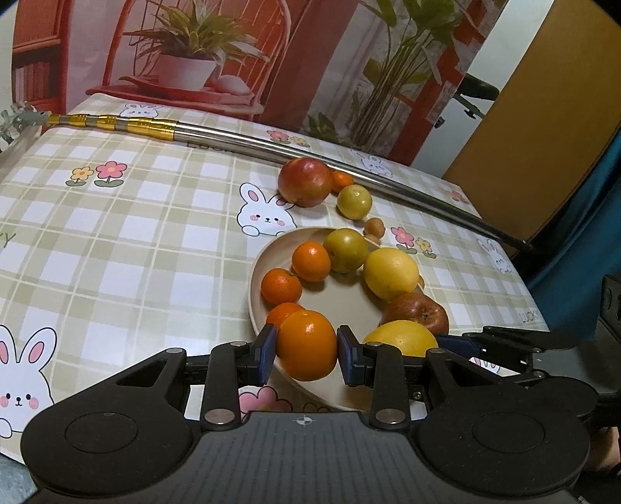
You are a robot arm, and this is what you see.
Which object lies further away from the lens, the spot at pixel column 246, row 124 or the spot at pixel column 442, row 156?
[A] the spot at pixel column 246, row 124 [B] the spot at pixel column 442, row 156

B

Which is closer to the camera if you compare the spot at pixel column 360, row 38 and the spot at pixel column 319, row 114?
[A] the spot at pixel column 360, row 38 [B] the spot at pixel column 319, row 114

A

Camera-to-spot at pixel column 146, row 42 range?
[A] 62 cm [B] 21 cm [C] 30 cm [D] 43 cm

D

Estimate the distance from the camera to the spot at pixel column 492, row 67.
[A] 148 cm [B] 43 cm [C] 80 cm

C

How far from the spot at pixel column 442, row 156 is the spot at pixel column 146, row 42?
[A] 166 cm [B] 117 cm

B

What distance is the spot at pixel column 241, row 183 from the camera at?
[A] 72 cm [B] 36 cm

B

